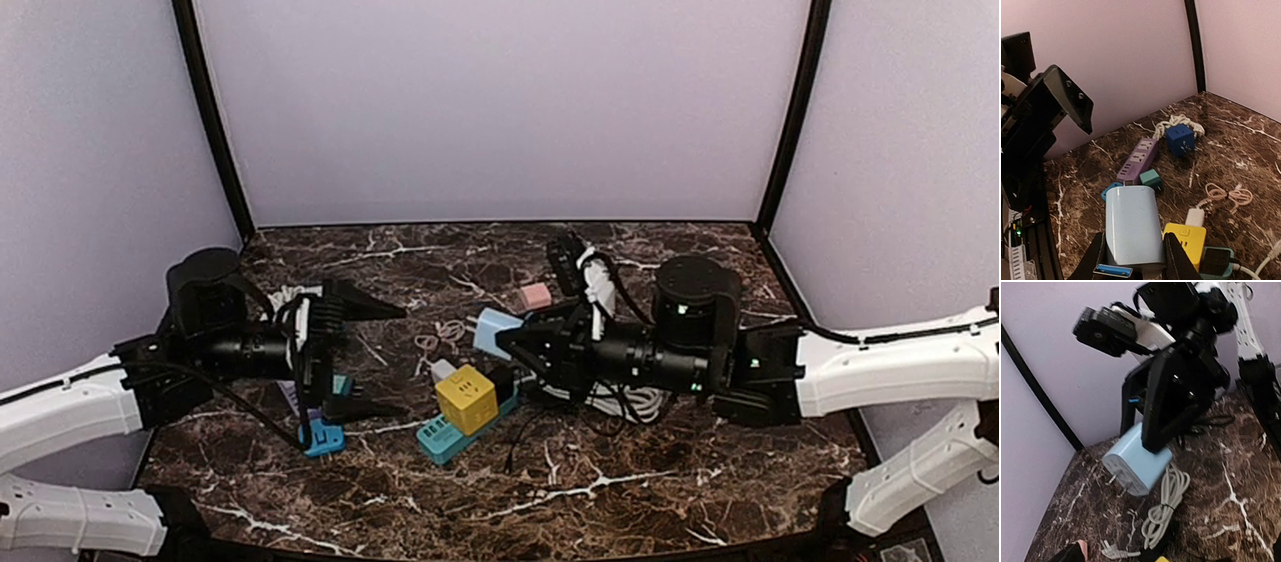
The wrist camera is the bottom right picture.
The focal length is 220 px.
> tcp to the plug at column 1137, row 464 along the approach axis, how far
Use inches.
3.0 in
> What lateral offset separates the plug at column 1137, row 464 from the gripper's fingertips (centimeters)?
left by 2.2 cm
